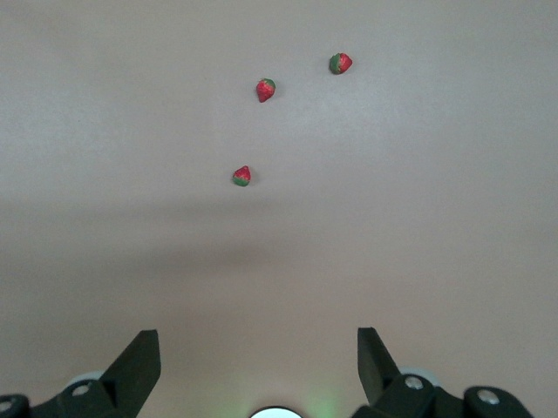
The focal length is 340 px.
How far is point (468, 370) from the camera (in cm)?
68.8
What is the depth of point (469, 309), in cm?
66.3
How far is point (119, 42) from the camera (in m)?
0.586
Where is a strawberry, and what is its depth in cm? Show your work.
Pixel: (266, 86)
Opposite edges: (265, 78), (265, 100)
Size in the image = 100 - 78 = 22 px
Physical size: about 3.5 cm
Depth = focal length * physical size / size in the image = 340 * 3.5 / 22 = 54.1 cm
